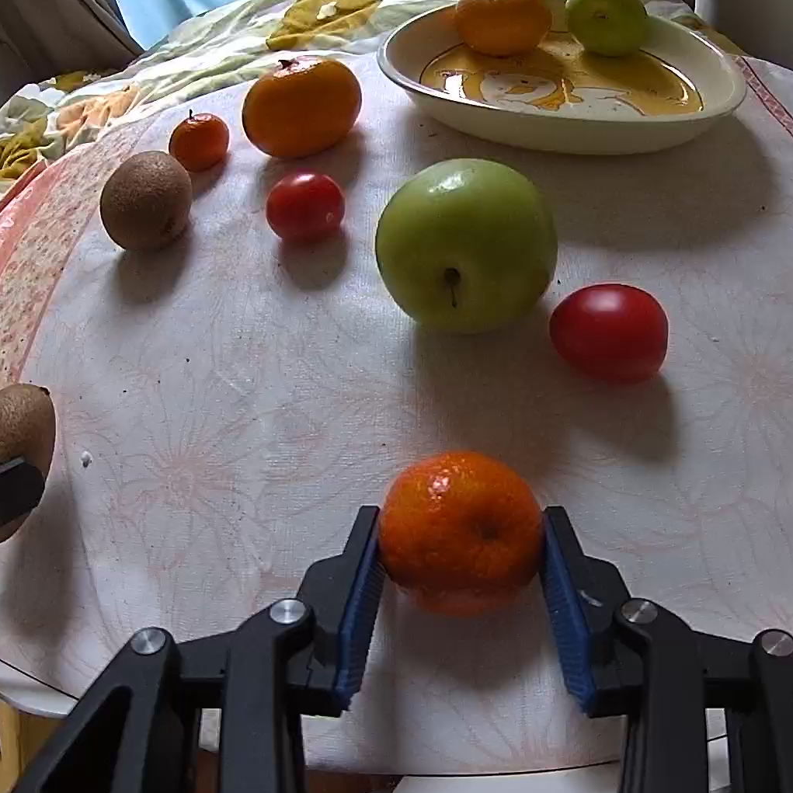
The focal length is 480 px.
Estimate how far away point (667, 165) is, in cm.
19.0
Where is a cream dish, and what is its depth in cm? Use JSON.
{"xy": [583, 130], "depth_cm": 16.1}
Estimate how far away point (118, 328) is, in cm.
17.6
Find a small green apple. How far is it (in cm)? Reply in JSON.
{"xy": [606, 19], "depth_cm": 20.4}
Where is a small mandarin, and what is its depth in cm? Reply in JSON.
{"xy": [460, 530], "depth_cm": 9.8}
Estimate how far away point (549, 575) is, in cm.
9.9
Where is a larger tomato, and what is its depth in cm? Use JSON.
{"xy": [608, 332], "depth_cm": 12.6}
